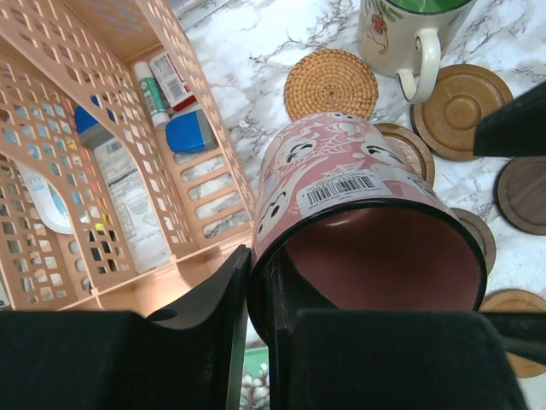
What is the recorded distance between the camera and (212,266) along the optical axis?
1.255 ft

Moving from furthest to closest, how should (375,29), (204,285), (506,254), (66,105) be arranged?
(66,105), (506,254), (375,29), (204,285)

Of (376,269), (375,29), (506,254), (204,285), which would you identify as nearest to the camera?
(204,285)

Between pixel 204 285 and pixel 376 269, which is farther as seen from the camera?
pixel 376 269

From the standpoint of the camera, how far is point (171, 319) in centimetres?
6.9

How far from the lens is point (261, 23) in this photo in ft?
1.34

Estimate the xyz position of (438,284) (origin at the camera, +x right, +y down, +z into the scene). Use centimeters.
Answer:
(6.7, 3.1, 13.8)

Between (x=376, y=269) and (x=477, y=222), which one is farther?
(x=477, y=222)

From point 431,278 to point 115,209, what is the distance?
35.8 cm

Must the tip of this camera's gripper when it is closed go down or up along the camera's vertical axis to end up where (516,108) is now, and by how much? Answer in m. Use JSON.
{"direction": "up", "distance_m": 0.050}

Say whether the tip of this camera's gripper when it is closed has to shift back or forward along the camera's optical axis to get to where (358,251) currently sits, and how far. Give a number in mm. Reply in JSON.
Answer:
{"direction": "forward", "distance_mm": 30}

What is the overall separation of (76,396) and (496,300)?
0.41 meters

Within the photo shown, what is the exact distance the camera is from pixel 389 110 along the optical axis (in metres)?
0.38

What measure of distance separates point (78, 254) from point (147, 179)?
164mm

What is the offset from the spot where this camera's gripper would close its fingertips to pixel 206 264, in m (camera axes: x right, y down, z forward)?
(-0.071, 0.044, 0.230)

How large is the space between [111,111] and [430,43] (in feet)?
0.95

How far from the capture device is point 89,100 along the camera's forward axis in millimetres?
267

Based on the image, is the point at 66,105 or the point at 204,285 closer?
the point at 204,285

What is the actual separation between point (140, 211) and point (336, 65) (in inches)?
11.20

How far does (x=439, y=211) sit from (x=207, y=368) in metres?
0.08

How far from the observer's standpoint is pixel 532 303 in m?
0.35

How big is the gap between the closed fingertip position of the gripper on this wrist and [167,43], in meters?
0.19

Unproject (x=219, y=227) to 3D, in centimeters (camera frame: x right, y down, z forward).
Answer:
(-6.6, 2.1, 38.9)

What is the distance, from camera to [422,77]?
294 millimetres

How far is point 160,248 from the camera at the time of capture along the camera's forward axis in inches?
14.95

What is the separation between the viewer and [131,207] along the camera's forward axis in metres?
0.39

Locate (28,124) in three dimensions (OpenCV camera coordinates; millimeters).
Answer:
(-232, -80, 310)
